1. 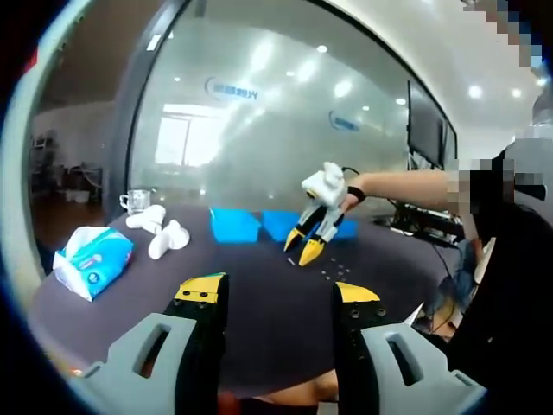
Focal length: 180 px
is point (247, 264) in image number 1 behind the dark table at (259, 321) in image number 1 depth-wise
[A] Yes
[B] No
[A]
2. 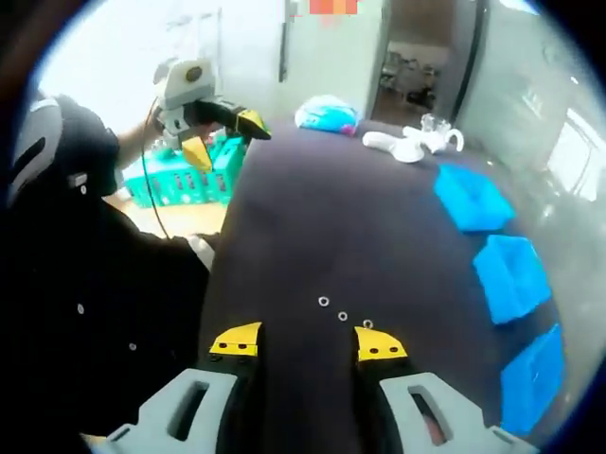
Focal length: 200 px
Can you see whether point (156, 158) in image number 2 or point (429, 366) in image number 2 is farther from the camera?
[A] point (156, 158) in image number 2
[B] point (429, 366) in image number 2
[A]
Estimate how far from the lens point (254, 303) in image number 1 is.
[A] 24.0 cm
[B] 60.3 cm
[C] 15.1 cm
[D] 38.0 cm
[A]
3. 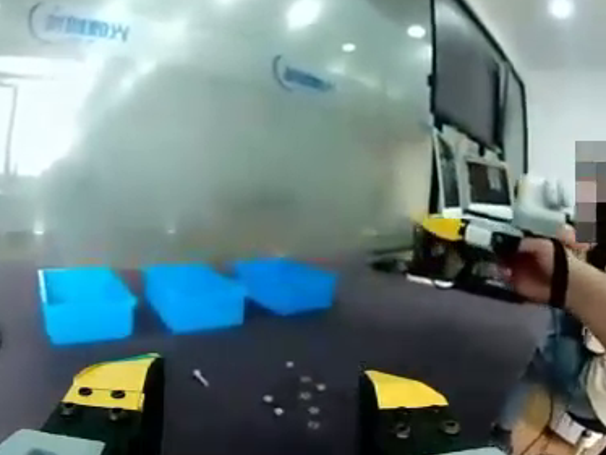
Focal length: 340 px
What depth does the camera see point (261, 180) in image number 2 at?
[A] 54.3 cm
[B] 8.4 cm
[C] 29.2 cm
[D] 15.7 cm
[C]
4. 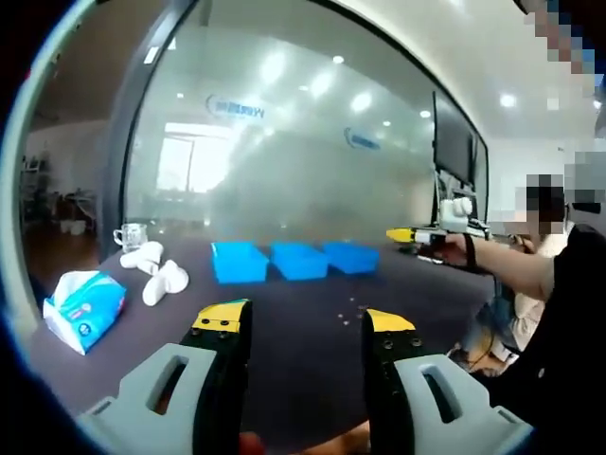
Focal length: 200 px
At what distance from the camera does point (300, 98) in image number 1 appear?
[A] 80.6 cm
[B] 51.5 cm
[A]
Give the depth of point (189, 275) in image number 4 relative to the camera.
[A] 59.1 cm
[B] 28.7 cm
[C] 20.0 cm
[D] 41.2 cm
[D]
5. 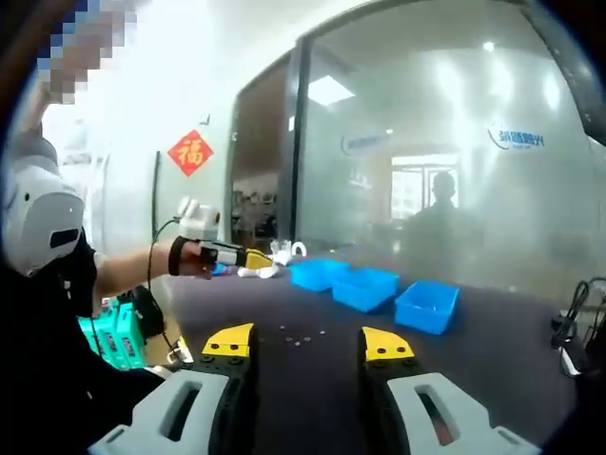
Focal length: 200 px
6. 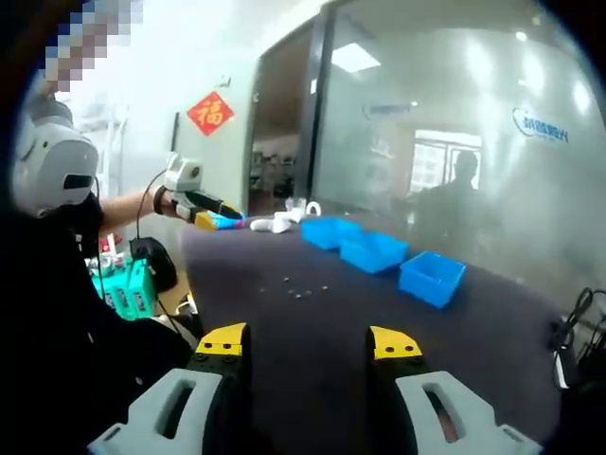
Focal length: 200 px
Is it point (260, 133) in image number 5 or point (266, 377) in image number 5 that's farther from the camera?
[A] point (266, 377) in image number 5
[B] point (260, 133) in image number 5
[B]
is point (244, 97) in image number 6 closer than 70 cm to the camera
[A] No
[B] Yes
[A]
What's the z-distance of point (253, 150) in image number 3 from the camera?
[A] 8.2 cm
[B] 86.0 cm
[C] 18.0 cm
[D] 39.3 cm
[B]
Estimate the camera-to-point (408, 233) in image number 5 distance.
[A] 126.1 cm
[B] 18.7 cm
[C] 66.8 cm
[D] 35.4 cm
[C]
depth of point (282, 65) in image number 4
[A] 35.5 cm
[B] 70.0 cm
[B]
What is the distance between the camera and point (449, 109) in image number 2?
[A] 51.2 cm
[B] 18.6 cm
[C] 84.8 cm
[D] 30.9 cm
[A]
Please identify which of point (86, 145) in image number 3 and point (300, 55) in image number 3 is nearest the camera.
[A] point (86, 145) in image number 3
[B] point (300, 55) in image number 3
[A]
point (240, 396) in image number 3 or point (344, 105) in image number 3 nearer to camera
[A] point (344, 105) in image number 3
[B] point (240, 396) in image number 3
[B]
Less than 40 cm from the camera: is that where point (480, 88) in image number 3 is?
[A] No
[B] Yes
[A]
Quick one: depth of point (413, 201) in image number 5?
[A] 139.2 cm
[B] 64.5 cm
[B]
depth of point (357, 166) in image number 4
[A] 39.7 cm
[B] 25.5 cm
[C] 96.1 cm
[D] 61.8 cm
[C]
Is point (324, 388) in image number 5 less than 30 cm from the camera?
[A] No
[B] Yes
[B]
